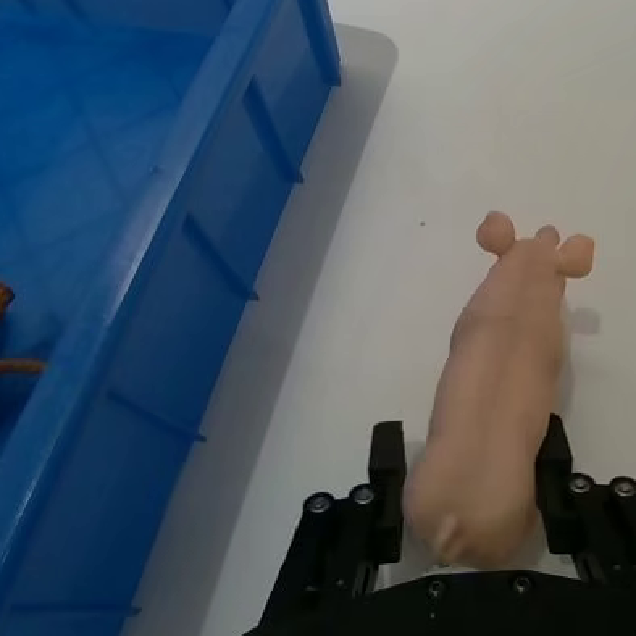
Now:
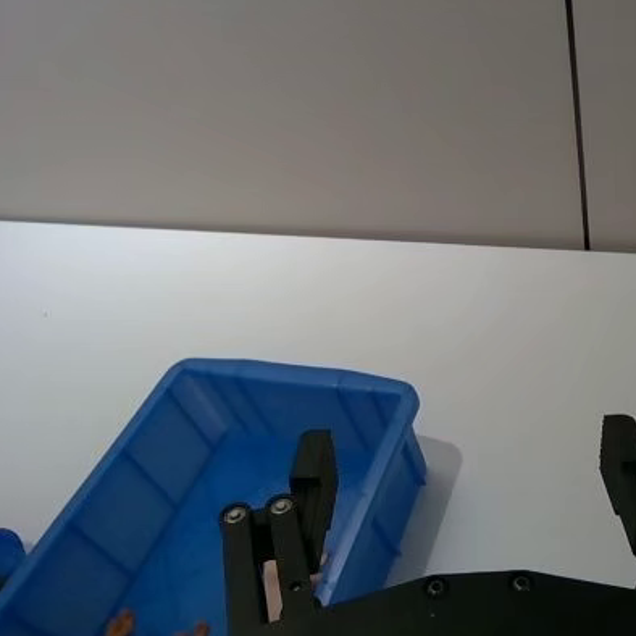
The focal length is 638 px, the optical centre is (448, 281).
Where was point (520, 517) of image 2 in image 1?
[494, 133]
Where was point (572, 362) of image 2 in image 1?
out of view
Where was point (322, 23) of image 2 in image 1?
out of view
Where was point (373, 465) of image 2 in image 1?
out of view
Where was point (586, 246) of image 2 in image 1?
out of view
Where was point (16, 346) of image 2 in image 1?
out of view
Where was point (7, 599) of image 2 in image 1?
out of view
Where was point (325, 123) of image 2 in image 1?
out of view
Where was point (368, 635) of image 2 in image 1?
on the gripper
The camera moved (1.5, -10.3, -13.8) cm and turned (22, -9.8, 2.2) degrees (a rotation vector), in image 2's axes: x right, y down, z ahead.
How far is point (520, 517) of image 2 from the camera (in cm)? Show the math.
Match in image 1: (494, 133)
Lens distortion: small
With the camera's turn undone = (494, 133) rotated by (-22, 9.8, -2.2) degrees = (605, 377)
Parallax in y = 377 - 517 = -140 px
Pixels from centre = 377 - 281 = 96 px
Depth = (focal length * move down - pixels from centre * move ahead) / parallax = (638 * (-10.3) - 96 * (-13.8)) / (-140) = (-6571.4 - (-1324.8)) / (-140) = -5246.6 / (-140) = 37.5 cm
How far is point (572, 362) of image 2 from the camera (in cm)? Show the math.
Match in image 1: out of view, so can't triangulate
Depth by eye ≈ 45.2 cm
